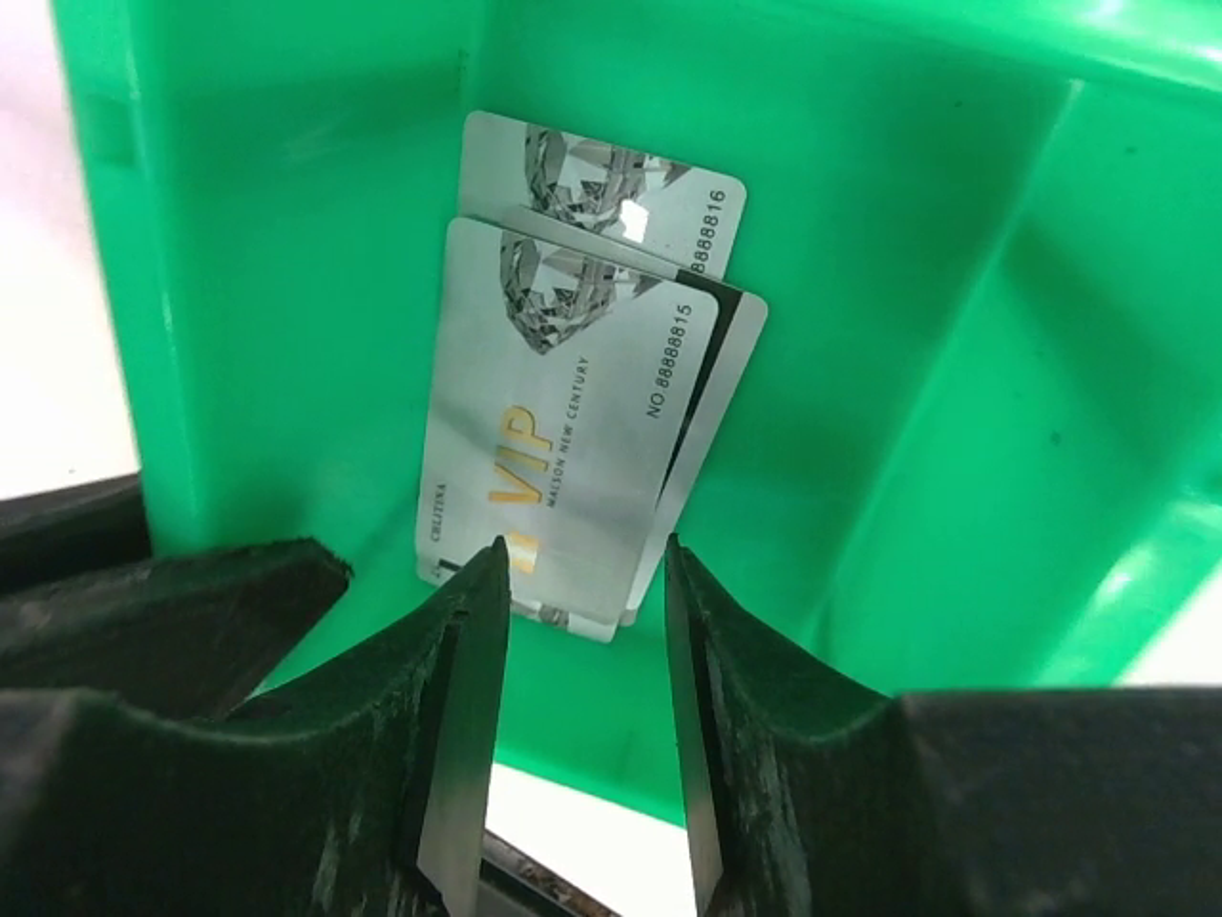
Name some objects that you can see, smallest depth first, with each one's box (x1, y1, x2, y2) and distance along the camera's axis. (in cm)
- green plastic bin: [57, 0, 1222, 820], 13.0 cm
- silver VIP card: [460, 113, 747, 279], 14.4 cm
- silver VIP card: [416, 220, 720, 629], 16.5 cm

